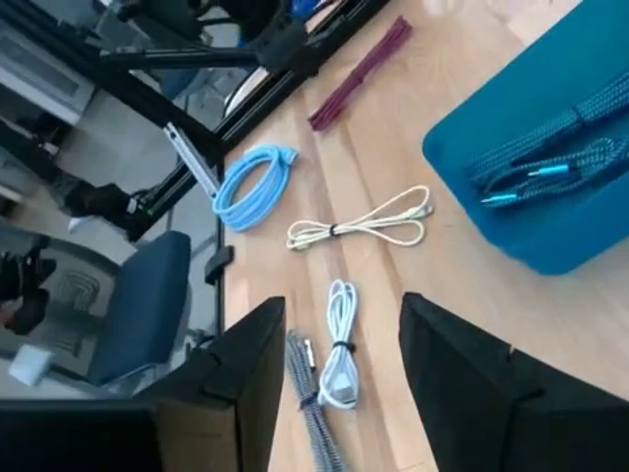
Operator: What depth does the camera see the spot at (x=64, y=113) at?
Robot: 4693 millimeters
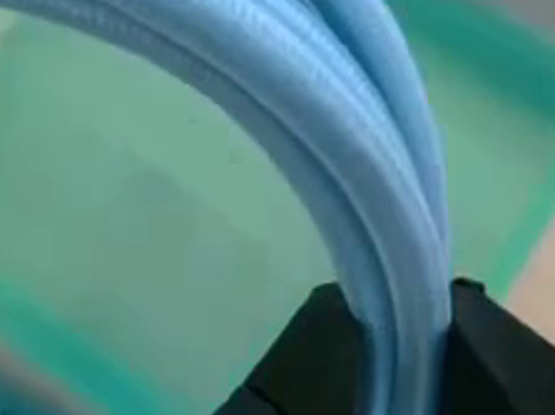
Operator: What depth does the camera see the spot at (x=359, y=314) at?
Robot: 89 millimeters
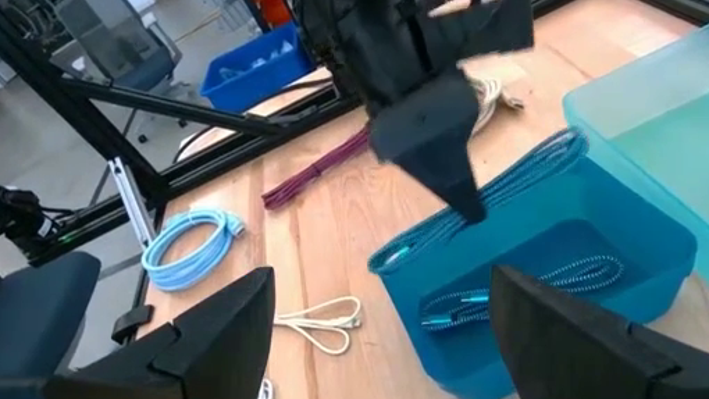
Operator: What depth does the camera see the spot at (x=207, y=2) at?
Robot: 2728 millimeters
